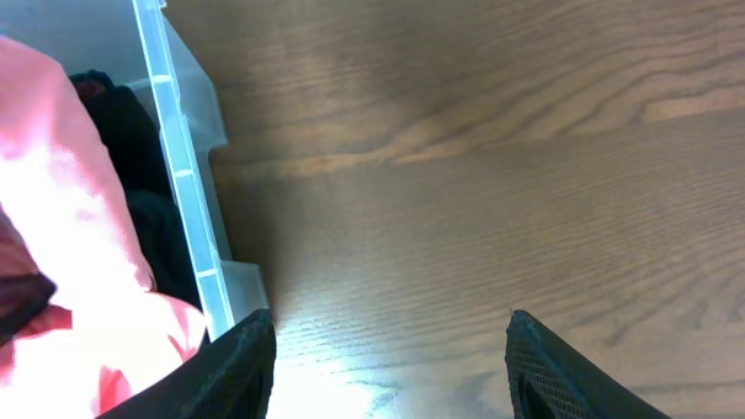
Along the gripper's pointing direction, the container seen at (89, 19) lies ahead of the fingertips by 20.3 cm.
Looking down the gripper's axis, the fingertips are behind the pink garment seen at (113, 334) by 6.2 cm.
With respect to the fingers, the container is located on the left.
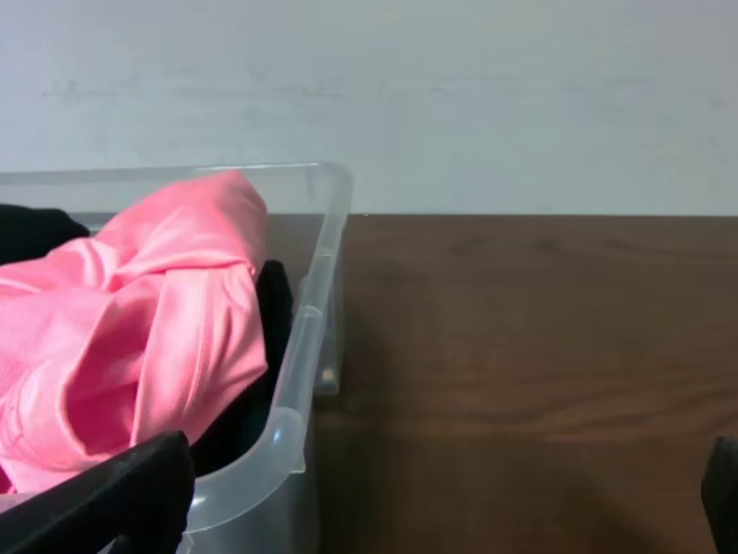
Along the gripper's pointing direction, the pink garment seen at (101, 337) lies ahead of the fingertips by 6.2 cm.
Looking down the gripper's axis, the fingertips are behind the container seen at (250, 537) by 4.9 cm.
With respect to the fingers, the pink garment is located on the left.
